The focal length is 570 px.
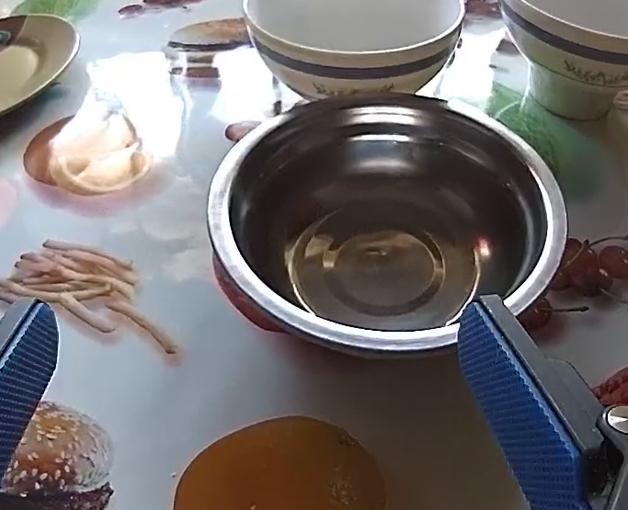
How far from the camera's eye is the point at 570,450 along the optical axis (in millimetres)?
73

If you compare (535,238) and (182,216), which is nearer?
(535,238)

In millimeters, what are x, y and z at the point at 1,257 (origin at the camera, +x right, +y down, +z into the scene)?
(-143, 6, 234)

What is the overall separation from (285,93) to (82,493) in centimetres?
23.6

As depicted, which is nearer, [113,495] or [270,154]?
[113,495]

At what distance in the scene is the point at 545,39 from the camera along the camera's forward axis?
0.240 meters

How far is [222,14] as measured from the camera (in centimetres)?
38.7

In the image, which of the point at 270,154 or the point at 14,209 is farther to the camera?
the point at 14,209

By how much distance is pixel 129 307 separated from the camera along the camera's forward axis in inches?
8.62

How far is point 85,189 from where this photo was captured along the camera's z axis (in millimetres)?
263

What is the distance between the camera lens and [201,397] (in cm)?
19.4

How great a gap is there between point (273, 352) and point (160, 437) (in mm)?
51

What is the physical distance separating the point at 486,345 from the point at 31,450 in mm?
158

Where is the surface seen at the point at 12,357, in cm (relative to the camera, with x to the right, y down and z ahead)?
(-5.2, 2.0, 8.8)

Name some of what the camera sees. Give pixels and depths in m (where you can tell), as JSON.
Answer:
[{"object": "footed white bowl", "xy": [591, 28]}, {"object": "steel bowl", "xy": [389, 221], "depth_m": 0.239}, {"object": "wide white bowl", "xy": [352, 28], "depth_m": 0.291}]

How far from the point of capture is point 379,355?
16.3 centimetres

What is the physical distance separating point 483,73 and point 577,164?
0.301 feet

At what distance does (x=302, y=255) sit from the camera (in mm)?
229
